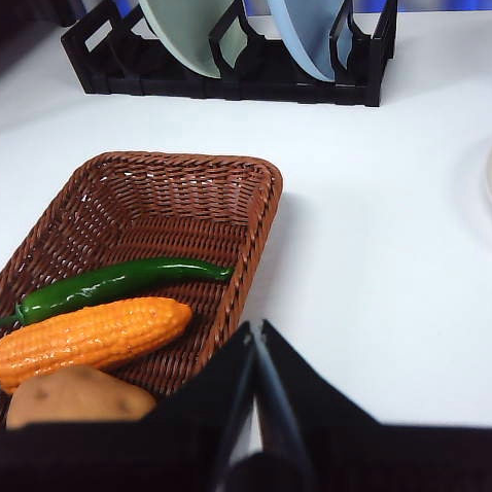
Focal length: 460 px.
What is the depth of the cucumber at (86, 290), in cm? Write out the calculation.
Physical size ≈ 15.1 cm
Edges: (15, 306), (214, 263)
Size in the image = sqrt((214 - 15)^2 + (306 - 263)^2) = 204 px
Depth = focal length * physical size / size in the image = 460 * 15.1 / 204 = 34.0 cm
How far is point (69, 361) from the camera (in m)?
0.309
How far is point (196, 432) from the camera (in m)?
0.059
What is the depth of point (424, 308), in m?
0.359
